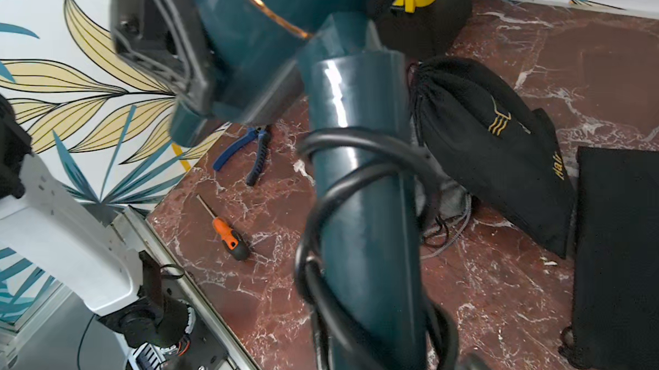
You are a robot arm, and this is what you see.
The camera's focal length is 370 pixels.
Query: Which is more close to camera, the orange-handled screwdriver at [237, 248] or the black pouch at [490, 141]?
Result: The black pouch.
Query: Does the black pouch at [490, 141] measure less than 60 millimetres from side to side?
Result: no
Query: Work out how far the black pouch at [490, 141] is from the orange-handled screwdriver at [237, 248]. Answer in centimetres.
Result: My estimate is 38.8 centimetres.
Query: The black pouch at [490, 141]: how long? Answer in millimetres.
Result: About 211 millimetres.
